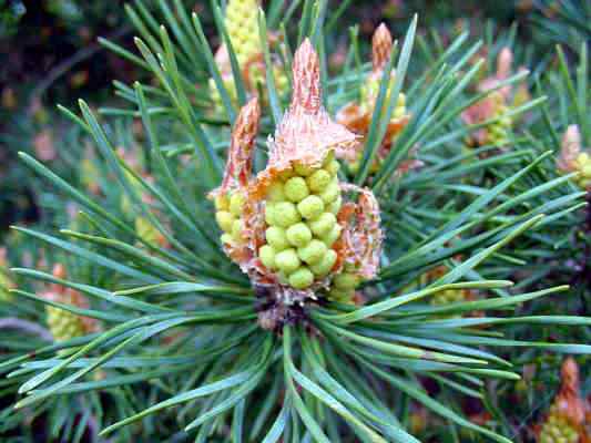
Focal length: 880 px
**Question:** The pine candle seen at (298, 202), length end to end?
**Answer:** About 4.1 centimeters, I think.

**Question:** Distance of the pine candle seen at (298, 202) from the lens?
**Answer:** It's roughly 14.0 centimeters from the lens.

